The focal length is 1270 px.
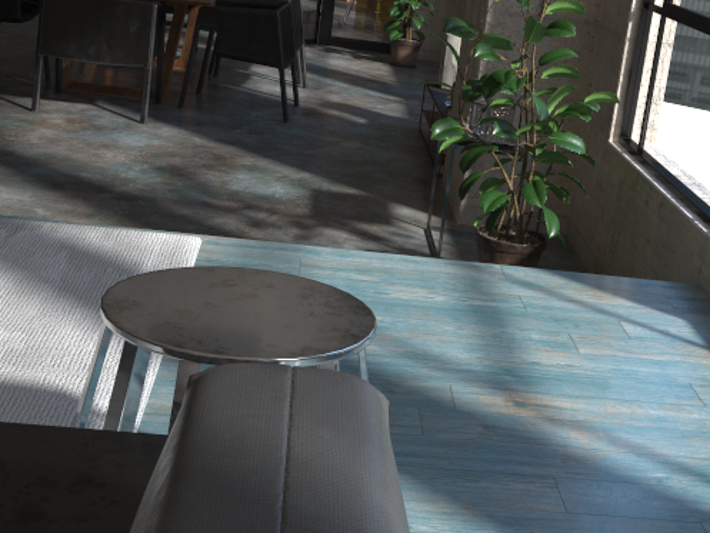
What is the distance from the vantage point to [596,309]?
12.8 ft

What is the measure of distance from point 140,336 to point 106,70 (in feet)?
26.6

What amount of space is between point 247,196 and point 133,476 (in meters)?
4.93

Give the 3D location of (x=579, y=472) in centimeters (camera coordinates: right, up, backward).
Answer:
(49, -45, -276)

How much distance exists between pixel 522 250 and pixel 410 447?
2619mm

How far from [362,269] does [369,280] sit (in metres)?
0.11

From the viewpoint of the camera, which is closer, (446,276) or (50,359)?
(50,359)

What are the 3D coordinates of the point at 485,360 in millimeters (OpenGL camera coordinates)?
(347, -251, -3366)

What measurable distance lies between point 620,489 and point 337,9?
10.4 m

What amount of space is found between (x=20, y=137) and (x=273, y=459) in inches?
255

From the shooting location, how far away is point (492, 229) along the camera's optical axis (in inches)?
206

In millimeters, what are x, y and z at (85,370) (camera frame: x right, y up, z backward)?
(-623, -242, -3007)

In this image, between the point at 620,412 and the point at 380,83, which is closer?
the point at 620,412

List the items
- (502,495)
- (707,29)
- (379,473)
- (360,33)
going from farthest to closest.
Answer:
(360,33) > (707,29) > (502,495) > (379,473)

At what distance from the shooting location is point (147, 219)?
5.97 meters

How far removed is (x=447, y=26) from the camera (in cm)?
487

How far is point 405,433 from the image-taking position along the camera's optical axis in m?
2.87

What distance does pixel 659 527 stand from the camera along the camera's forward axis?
2.55m

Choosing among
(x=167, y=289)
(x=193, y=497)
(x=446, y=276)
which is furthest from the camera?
(x=446, y=276)

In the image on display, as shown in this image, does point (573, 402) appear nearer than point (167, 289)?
No

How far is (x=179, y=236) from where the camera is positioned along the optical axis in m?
4.13

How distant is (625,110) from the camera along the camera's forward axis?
576cm

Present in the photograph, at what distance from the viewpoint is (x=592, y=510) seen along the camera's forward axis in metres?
2.59
